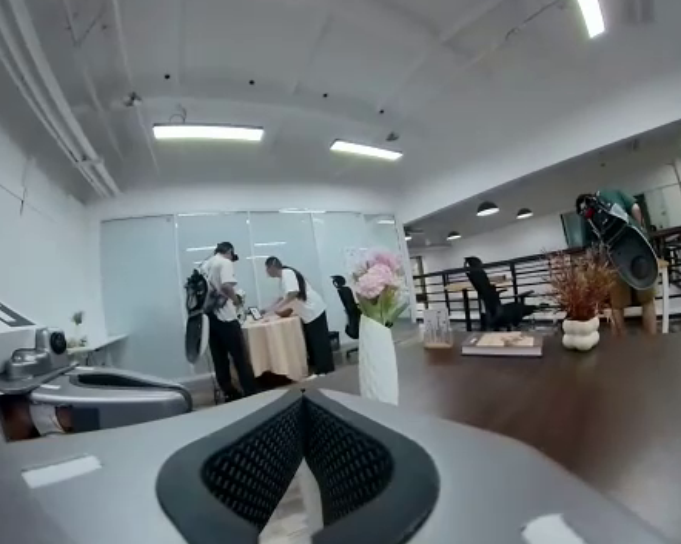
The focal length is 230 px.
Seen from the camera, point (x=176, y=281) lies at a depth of 103.4 in.
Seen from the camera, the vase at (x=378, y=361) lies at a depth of 15.5 in.
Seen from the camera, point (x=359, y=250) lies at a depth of 166.2 in.
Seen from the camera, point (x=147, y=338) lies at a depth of 92.0 in.
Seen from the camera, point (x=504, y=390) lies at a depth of 16.5 in.
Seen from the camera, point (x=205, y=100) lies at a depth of 83.2 in.
